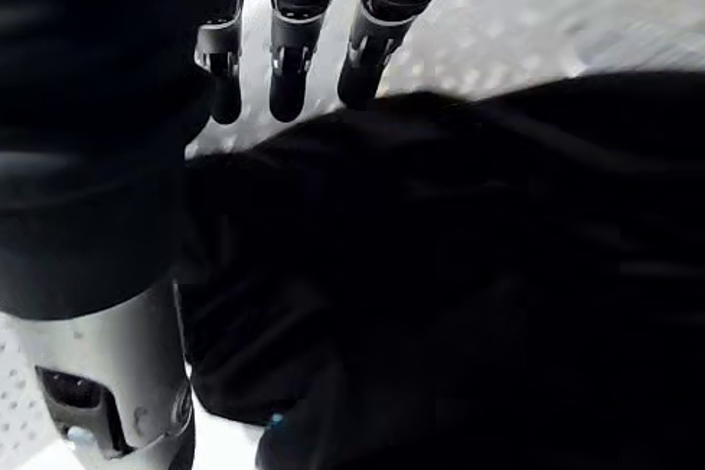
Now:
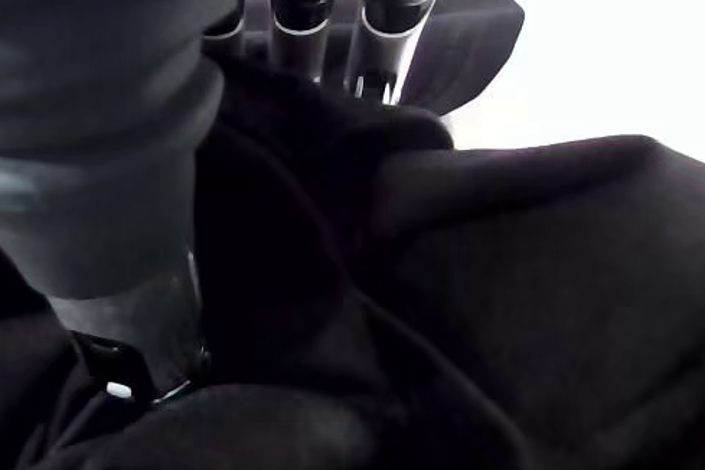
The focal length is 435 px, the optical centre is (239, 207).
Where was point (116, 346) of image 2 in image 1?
on the gripper
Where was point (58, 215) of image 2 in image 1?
on the gripper
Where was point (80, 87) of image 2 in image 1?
on the gripper
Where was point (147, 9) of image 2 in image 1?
on the gripper
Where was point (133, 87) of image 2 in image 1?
on the gripper
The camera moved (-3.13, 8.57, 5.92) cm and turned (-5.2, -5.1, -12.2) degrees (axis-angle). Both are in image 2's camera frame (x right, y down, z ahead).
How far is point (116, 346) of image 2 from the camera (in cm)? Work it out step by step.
Same point in image 1: it moves with the camera, so can't triangulate
Depth ≈ 7.3 cm
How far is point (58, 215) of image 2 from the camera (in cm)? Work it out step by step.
Same point in image 1: it moves with the camera, so can't triangulate
Depth ≈ 5.9 cm
